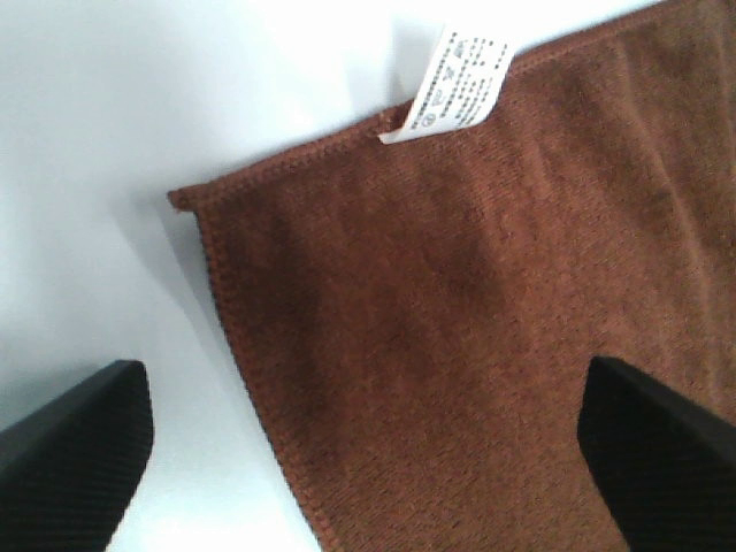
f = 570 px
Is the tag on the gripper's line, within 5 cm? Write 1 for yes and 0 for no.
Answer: 0
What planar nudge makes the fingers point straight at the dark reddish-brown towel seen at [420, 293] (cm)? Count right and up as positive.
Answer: (1.5, 0.8)
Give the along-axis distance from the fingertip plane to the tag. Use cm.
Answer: 4.4
